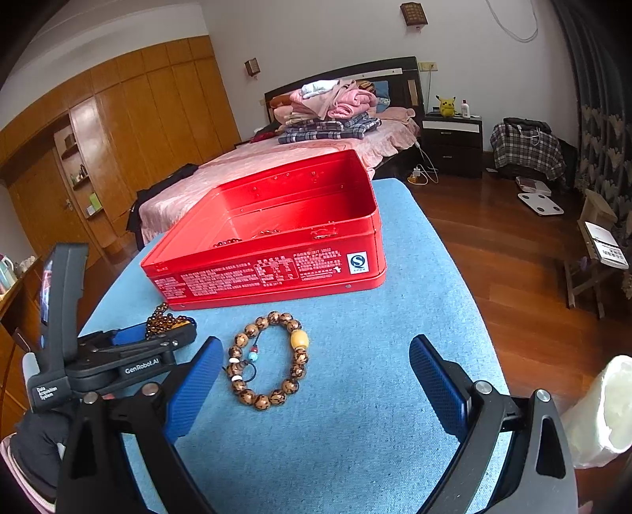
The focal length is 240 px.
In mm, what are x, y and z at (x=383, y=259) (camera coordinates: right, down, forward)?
(55, -8, 194)

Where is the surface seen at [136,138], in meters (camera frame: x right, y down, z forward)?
(-2.258, -1.653, 2.097)

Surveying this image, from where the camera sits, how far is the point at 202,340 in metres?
0.202

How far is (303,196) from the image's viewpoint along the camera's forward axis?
1.267 feet

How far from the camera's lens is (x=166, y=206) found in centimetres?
95.9

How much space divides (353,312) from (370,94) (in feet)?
4.692

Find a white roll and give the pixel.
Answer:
(597, 411)

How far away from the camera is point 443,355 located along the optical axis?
137mm

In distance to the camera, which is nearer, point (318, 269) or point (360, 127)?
point (318, 269)

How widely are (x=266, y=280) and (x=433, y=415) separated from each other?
0.162 m

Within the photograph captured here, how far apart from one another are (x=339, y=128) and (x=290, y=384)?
131.5 cm

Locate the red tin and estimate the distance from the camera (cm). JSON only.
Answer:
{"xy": [276, 273], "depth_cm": 19.7}

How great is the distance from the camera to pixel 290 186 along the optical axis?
37.5cm

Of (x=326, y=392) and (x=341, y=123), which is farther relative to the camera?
(x=341, y=123)

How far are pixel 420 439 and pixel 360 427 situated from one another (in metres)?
0.036

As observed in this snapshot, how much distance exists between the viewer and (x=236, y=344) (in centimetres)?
17.9

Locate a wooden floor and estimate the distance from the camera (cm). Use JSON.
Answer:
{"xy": [513, 257], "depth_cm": 81.8}

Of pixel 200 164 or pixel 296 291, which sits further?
pixel 200 164

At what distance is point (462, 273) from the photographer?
0.842 meters

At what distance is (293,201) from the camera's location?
1.278 feet
